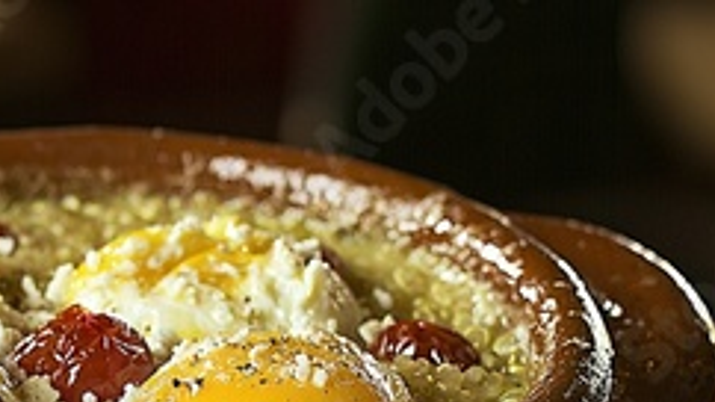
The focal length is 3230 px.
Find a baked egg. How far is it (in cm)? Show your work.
Position in the image: (211, 282)
Edges: (54, 276), (353, 294)
Apparent size = sqrt((353 - 54)^2 + (294 - 276)^2) = 300 px
Actual size ≈ 5.0 cm
Distance from the camera = focal length * actual size / apparent size = 3230 * 5.0 / 300 = 53.8 cm
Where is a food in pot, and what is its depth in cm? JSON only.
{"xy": [81, 356], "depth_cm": 51.2}
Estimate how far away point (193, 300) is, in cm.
53.4
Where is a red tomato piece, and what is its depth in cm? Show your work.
Position in the image: (87, 356)
Edges: (16, 350), (152, 365)
Apparent size = sqrt((152 - 16)^2 + (365 - 350)^2) = 137 px
Actual size ≈ 2.2 cm
Distance from the camera = focal length * actual size / apparent size = 3230 * 2.2 / 137 = 51.9 cm
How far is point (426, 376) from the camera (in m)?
0.523
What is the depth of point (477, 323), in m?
0.550
